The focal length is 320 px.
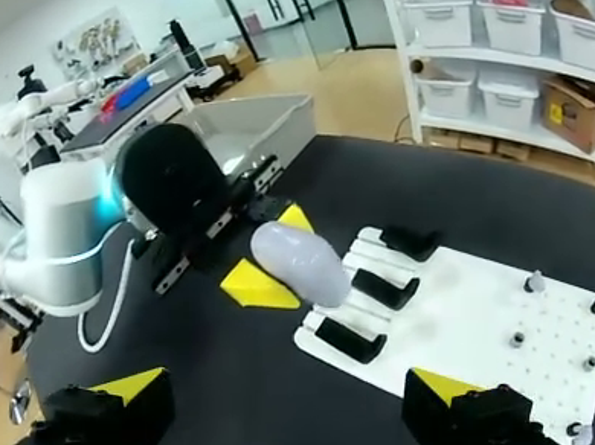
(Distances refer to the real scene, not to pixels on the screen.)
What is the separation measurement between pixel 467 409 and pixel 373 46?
3.882 meters

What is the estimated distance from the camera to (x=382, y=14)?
289.0cm

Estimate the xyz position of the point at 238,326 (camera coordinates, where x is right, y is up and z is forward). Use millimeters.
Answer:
(-65, -114, 337)

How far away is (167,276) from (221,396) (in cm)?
15.4

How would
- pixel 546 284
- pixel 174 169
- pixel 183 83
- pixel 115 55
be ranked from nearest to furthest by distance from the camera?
pixel 174 169, pixel 546 284, pixel 183 83, pixel 115 55

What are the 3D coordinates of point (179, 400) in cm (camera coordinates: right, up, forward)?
(-12.8, -18.7, 29.1)

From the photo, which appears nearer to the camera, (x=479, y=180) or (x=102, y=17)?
(x=479, y=180)

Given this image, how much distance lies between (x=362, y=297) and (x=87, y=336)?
1.378ft

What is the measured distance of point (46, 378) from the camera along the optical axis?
371 mm

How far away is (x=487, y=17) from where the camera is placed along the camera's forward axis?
0.976 m

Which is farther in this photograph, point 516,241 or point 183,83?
point 183,83

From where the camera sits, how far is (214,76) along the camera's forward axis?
359.5 centimetres

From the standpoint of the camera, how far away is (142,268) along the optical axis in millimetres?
474

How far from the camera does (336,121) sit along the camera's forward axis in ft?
7.219

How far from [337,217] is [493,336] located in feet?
0.783

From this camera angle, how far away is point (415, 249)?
299mm

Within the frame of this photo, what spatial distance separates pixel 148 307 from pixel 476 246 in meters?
0.424

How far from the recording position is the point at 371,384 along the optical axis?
247 mm

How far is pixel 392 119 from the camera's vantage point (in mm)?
2002

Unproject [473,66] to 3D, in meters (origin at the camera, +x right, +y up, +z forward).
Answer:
(0.921, 0.863, 1.389)

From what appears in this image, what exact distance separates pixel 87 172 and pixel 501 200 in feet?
1.548

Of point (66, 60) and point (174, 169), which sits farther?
point (66, 60)

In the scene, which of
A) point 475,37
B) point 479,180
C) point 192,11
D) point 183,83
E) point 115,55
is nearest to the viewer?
point 479,180
